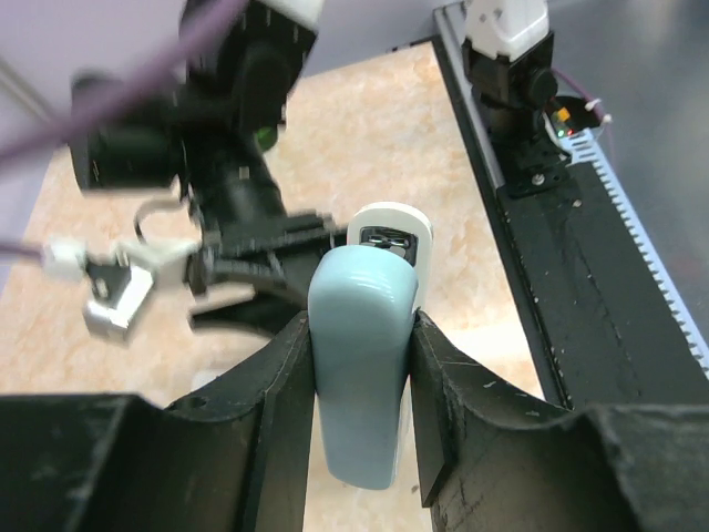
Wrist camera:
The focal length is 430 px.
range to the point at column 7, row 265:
66.6 cm
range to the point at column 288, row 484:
9.3 cm
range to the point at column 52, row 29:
67.9 cm
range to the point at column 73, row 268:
22.0 cm
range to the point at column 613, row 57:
57.5 cm
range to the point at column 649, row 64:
55.3 cm
